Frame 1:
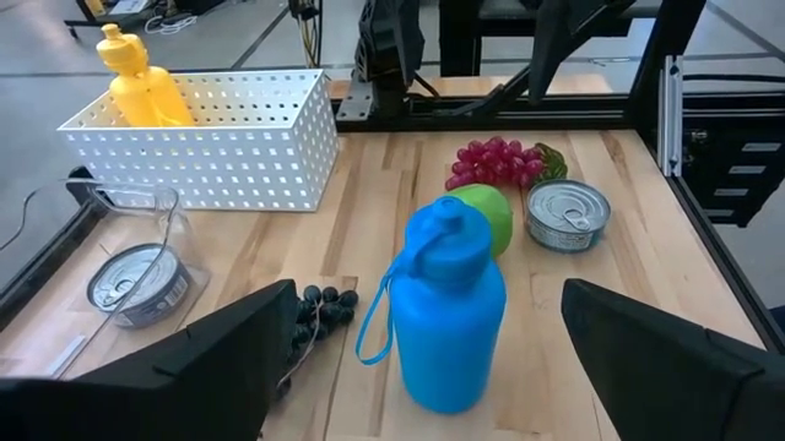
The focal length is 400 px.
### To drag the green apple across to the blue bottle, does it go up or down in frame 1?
down

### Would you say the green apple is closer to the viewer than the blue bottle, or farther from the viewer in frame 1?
farther

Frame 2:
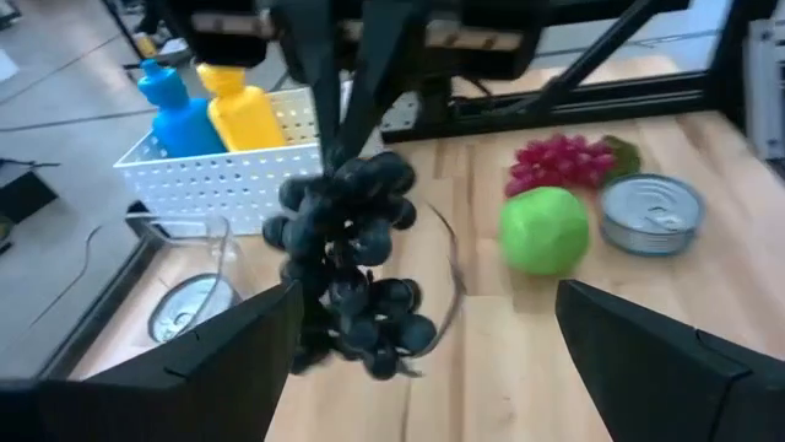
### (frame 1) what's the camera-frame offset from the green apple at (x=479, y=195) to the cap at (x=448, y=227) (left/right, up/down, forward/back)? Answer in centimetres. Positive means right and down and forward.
(-5, +3, -18)

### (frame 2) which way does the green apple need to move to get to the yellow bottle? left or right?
left

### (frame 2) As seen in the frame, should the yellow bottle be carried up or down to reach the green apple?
down

